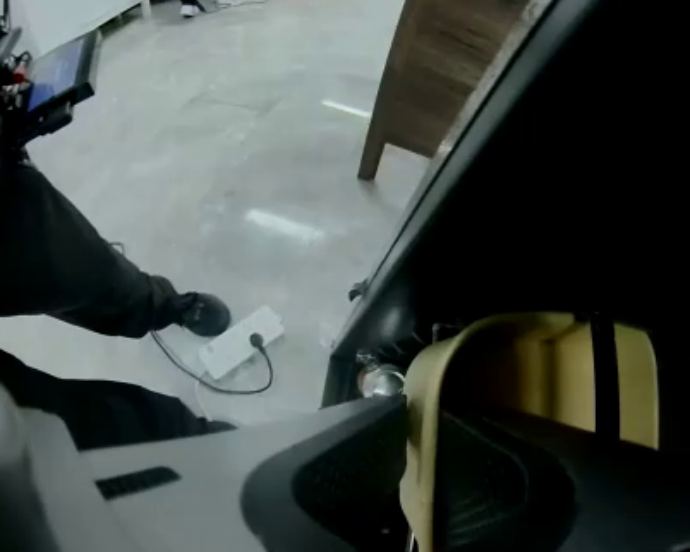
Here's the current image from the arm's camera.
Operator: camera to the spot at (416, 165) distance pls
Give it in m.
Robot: 1.002 m.
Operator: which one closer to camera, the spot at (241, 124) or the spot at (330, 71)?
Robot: The spot at (241, 124).
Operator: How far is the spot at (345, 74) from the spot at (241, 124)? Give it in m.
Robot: 0.621 m.
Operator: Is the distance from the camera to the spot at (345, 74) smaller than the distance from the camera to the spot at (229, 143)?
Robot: No.
